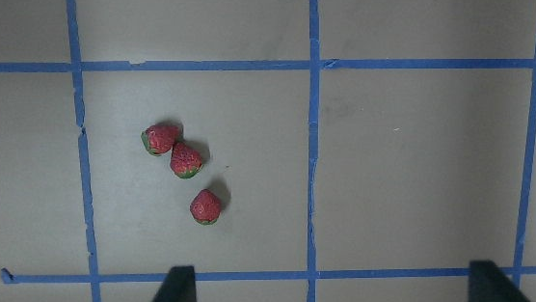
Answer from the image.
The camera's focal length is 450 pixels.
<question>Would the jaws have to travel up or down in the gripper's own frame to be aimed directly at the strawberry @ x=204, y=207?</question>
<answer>down</answer>
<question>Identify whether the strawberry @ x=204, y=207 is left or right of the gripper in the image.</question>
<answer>left</answer>
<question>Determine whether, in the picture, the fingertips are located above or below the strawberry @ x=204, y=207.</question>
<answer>below</answer>
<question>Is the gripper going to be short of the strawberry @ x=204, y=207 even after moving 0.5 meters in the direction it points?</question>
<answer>no</answer>
